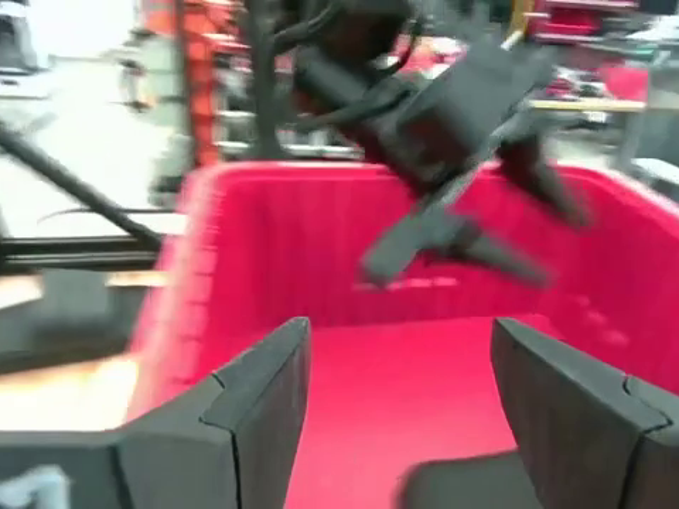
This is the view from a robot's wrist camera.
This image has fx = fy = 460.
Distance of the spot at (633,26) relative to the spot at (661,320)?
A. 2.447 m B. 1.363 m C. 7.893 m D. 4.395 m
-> D
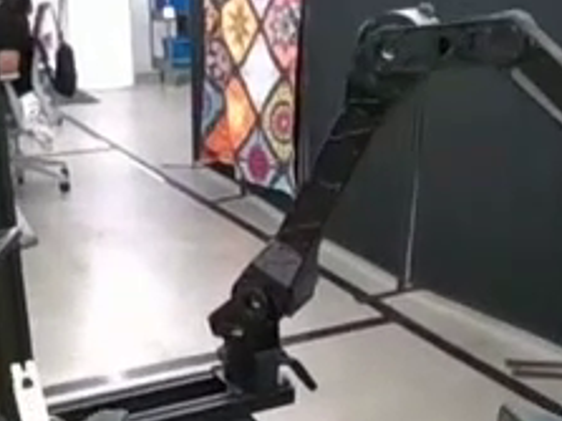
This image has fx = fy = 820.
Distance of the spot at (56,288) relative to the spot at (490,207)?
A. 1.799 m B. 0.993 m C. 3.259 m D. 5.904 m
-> A
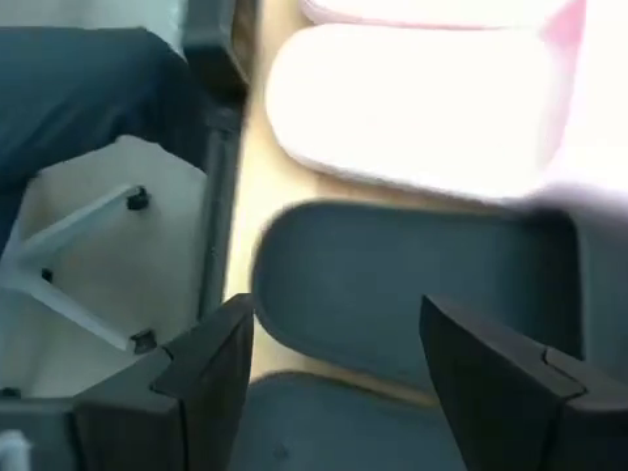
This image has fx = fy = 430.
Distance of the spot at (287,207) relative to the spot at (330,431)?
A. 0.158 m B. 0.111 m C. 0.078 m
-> B
